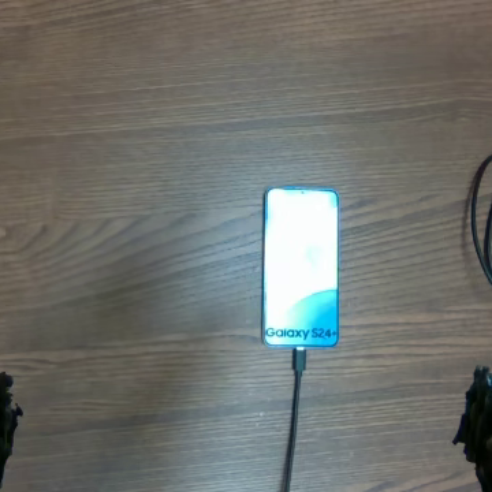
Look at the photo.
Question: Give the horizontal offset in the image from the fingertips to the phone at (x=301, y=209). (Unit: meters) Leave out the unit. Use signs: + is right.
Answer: 0.077

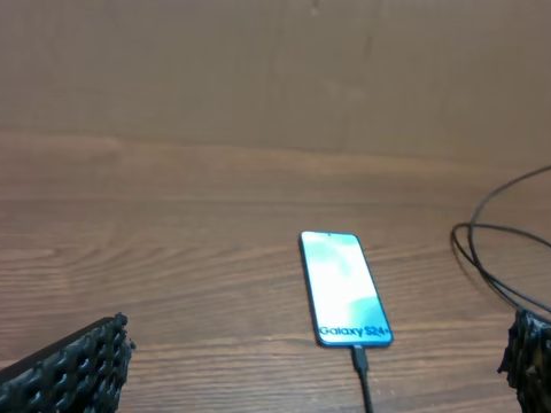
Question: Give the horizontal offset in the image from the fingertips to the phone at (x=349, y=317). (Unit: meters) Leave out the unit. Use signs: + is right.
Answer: 0.043

